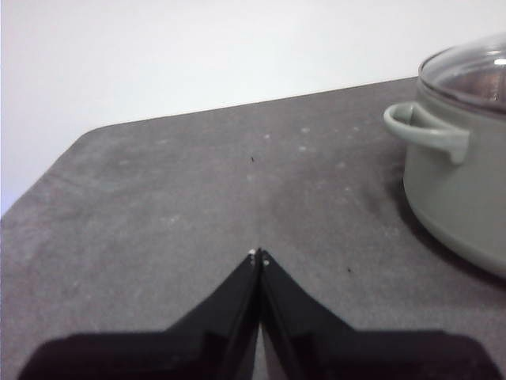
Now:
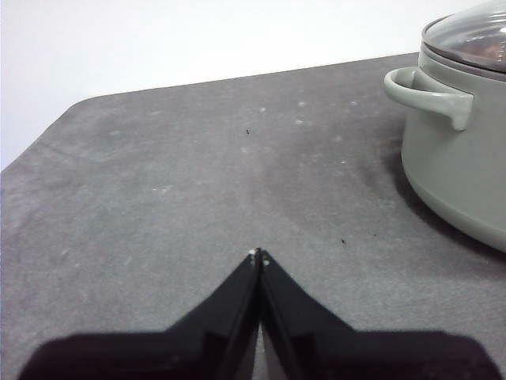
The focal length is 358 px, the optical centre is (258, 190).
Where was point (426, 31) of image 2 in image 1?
[422, 68]
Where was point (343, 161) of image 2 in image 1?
[347, 188]
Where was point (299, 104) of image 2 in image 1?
[302, 130]
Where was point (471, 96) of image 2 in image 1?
[468, 133]
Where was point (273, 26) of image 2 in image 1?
[276, 55]
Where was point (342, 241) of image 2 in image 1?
[348, 270]
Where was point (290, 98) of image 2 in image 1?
[293, 125]
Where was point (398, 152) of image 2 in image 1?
[400, 179]
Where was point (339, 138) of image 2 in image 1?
[342, 164]
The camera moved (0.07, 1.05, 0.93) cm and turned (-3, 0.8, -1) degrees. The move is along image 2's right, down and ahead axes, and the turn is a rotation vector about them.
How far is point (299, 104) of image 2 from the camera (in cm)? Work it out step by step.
Same point in image 1: (302, 130)
Lens distortion: small
With the camera's turn undone = (302, 130) rotated by (3, -0.8, 1) degrees = (299, 111)
Shift in y = 111 − 104 = 7 px, too small to triangulate
Depth by eye ≈ 58.2 cm
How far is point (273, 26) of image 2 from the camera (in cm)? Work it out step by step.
Same point in image 1: (276, 55)
Lens distortion: small
With the camera's turn undone = (276, 55) rotated by (3, -0.8, 1) degrees = (274, 34)
Shift in y = 34 − 26 = 8 px, too small to triangulate
Depth by eye ≈ 70.9 cm
